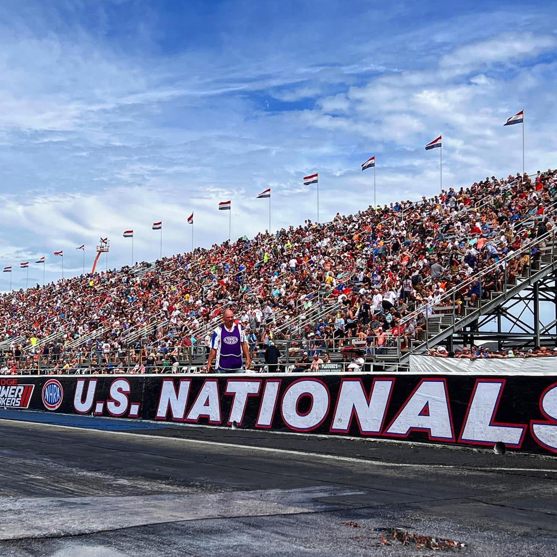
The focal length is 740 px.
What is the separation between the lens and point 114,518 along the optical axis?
574 cm

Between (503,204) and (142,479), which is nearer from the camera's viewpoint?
(142,479)

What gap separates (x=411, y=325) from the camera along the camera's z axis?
21.5m

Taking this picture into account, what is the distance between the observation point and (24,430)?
49.7 feet

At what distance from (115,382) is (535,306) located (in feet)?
48.4

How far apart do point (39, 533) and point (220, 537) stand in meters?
1.29

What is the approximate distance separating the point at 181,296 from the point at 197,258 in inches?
300

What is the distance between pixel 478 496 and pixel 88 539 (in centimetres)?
365

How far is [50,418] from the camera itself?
1889 centimetres

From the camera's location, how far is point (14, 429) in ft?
50.6

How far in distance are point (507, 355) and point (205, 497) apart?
12.6 meters

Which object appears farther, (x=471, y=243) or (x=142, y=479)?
(x=471, y=243)

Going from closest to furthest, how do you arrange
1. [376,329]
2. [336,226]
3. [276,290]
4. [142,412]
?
1. [142,412]
2. [376,329]
3. [276,290]
4. [336,226]

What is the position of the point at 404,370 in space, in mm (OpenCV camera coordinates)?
(3456, 2528, 20164)

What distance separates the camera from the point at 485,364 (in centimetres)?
1588

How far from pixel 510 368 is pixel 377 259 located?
43.0 feet

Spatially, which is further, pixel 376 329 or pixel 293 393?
pixel 376 329

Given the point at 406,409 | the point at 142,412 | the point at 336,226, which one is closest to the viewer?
the point at 406,409

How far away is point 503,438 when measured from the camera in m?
10.2

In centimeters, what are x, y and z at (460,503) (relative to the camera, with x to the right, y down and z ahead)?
(161, 199, 647)

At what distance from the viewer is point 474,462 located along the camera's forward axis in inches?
368

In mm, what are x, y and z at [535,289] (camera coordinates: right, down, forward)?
(8662, 357, 24682)

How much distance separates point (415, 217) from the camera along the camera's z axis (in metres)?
32.0
